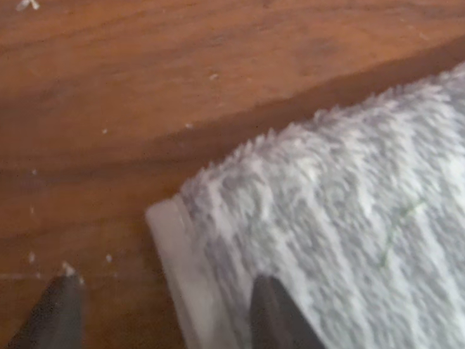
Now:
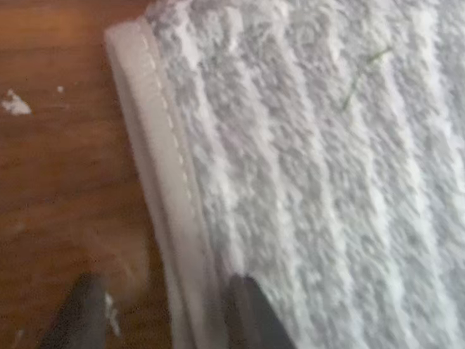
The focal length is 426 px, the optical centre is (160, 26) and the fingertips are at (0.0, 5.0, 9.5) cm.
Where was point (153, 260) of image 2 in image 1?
out of view
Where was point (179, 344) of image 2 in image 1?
out of view
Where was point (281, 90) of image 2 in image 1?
[316, 251]
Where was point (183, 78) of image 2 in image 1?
[219, 254]
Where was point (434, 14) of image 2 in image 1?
[464, 163]
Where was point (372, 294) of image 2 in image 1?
out of view
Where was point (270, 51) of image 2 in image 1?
[302, 213]
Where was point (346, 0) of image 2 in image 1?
[373, 158]
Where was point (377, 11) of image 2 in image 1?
[404, 165]
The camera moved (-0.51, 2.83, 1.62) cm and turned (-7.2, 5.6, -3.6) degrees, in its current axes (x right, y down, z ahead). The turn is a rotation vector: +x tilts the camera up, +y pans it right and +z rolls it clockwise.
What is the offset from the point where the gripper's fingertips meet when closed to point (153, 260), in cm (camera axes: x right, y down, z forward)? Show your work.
Same point in image 1: out of view, so can't triangulate
Depth ≈ 10.3 cm
Right of the camera ≈ -0.2 cm
Down from the camera ≈ 5.3 cm
From the fingertips = (right, down, depth) − fingertips = (-0.2, 5.3, 10.3) − (0.0, 5.0, 9.5) = (-0.2, 0.3, 0.8) cm
Between the fingers? maybe
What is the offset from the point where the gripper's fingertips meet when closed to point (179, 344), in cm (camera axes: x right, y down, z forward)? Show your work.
Same point in image 1: out of view, so can't triangulate
Depth ≈ 9.6 cm
Right of the camera ≈ 0.4 cm
Down from the camera ≈ 6.7 cm
From the fingertips = (right, down, depth) − fingertips = (0.4, 6.7, 9.6) − (0.0, 5.0, 9.5) = (0.4, 1.7, 0.1) cm
Between the fingers? maybe
